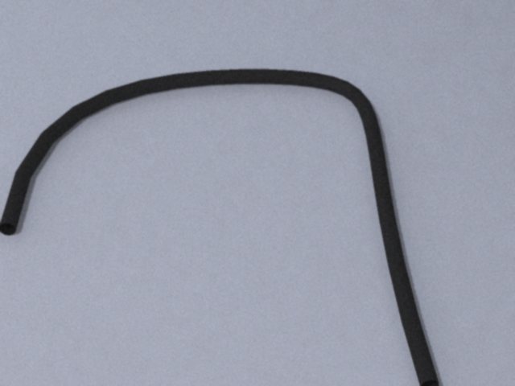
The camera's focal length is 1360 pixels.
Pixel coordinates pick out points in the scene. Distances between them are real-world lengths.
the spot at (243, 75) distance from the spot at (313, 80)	0.030 m
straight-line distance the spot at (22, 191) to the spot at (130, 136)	0.056 m
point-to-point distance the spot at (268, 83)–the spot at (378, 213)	0.094 m
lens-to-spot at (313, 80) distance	0.572 m
